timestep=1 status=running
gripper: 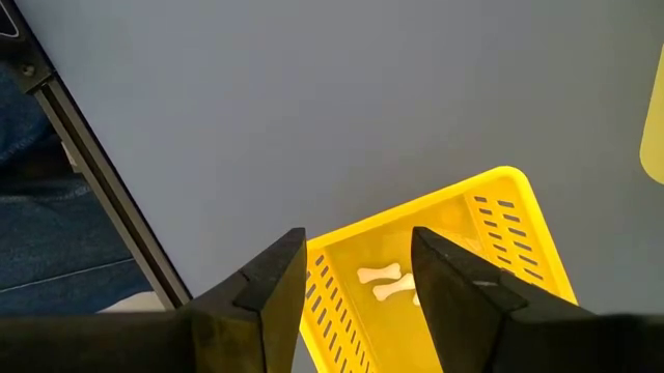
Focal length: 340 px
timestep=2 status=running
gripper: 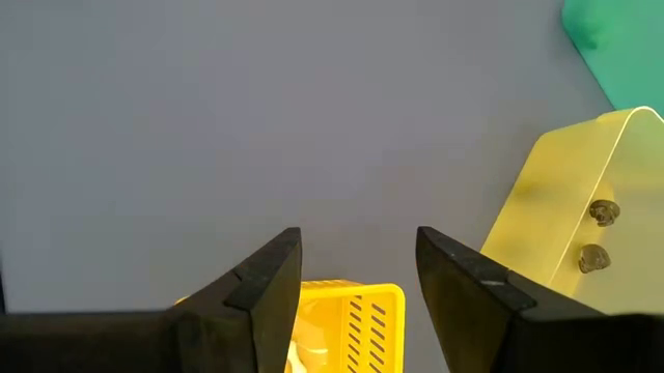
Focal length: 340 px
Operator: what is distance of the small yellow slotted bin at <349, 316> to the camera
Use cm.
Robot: Around 22 cm.
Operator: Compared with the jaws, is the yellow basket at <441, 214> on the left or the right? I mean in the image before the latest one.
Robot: Right.
